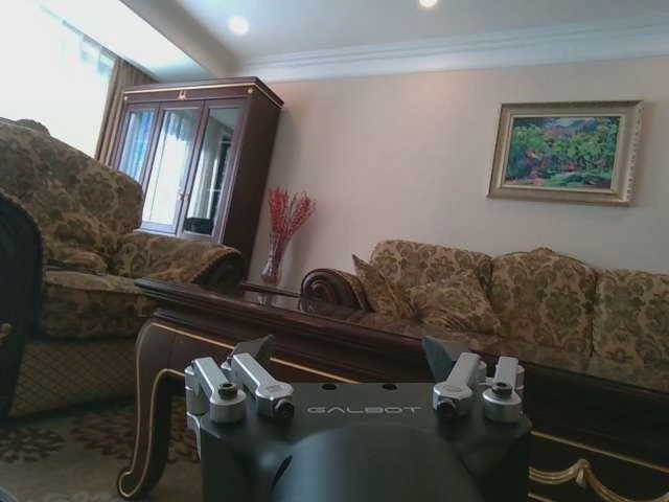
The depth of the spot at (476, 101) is 9.4 feet.
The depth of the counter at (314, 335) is 2.6 feet.
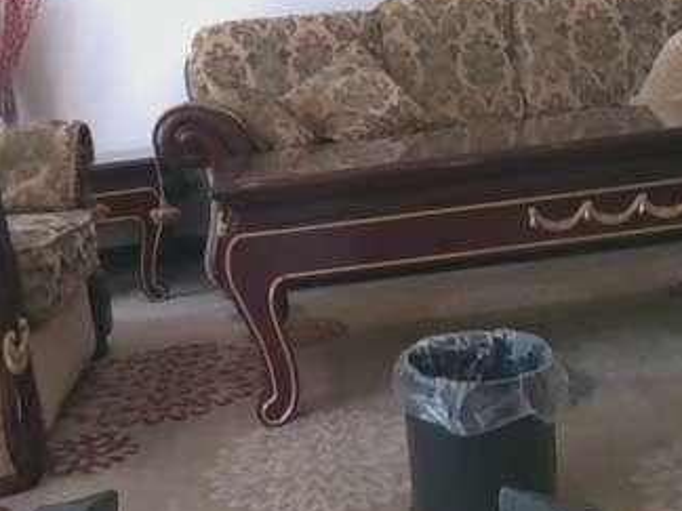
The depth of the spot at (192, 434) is 5.6 feet.
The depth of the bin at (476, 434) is 3.6 feet.
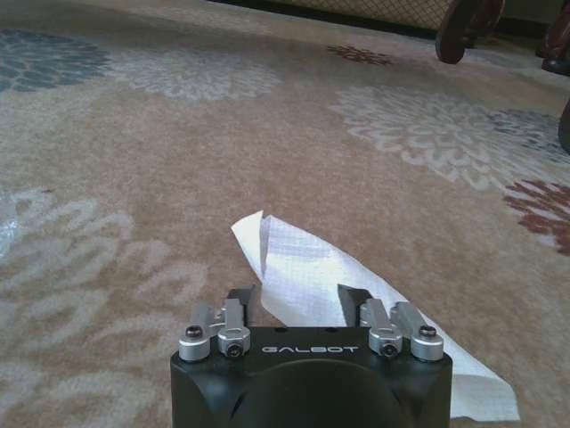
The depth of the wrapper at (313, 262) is 0.8 feet.
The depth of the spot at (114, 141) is 1.4 feet.
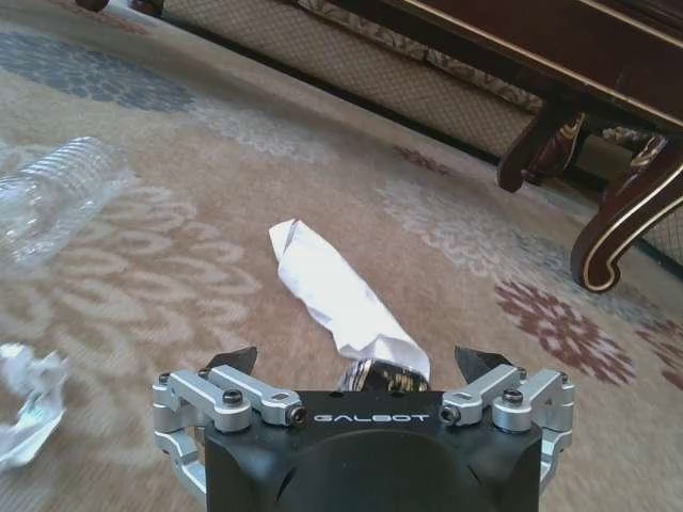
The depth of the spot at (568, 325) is 2.0 feet.
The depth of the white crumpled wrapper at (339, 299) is 1.3 feet.
